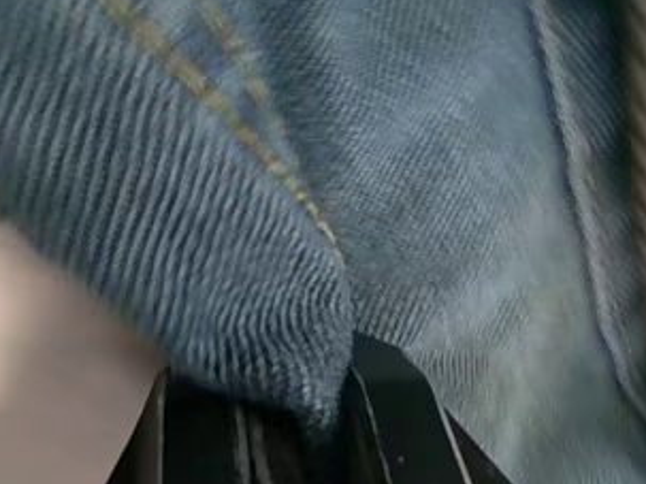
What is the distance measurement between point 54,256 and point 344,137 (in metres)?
0.03

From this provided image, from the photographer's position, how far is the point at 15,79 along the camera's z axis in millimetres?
64

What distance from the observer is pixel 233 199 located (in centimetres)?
7.0

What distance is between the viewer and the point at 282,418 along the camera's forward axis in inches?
2.75

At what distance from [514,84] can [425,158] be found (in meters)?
0.02

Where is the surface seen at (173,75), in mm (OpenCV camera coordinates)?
(-12, -13, 68)

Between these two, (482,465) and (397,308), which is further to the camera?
(397,308)

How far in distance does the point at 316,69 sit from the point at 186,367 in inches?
1.39

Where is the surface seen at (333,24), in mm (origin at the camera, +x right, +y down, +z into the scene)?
(1, -22, 90)

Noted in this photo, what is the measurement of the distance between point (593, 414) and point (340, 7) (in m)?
0.07

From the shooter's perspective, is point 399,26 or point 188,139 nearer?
point 188,139

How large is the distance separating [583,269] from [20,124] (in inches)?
3.26

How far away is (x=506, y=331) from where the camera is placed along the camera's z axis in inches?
4.32

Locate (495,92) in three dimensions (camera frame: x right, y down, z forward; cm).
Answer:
(2.1, -1.8, 10.8)

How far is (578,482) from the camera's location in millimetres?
120

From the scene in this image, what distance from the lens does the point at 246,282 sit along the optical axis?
7.0 centimetres

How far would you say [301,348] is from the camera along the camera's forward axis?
70mm

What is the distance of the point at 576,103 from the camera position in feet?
0.38

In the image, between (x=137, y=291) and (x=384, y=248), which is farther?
(x=384, y=248)

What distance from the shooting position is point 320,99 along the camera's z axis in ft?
0.29

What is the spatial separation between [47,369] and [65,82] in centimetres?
3.0
